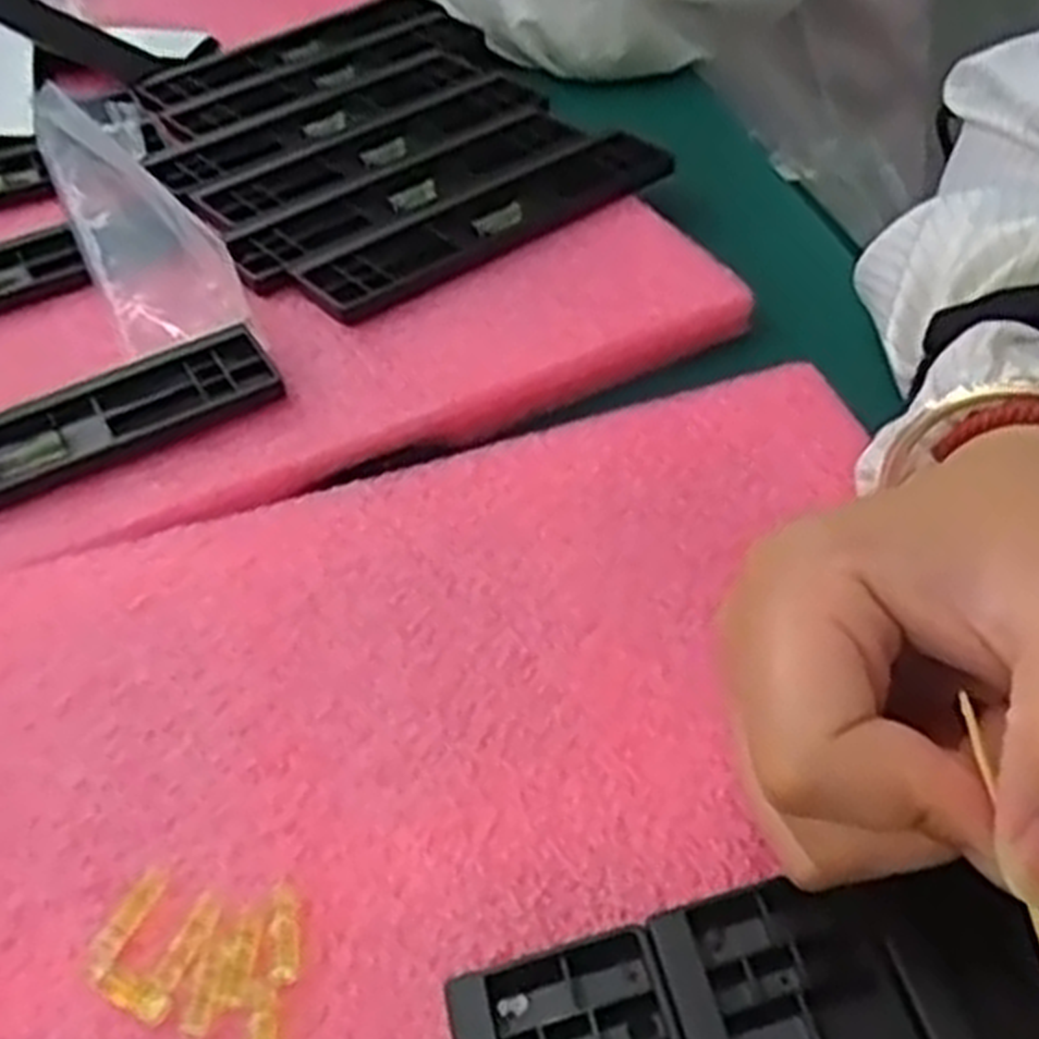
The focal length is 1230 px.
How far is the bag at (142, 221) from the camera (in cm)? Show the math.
Edge pixels: (50, 83), (177, 345)
True span ≈ 11.5 cm
Span in the image = √((177 - 50)² + (345 - 83)²) = 291 px
Depth = focal length · true span / span in the image = 1230 · 11.5 / 291 = 48.6 cm
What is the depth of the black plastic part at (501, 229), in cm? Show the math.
Edge pixels: (313, 300), (655, 146)
True span ≈ 14.8 cm
Span in the image = √((655 - 313)² + (300 - 146)²) = 375 px
Depth = focal length · true span / span in the image = 1230 · 14.8 / 375 = 48.5 cm
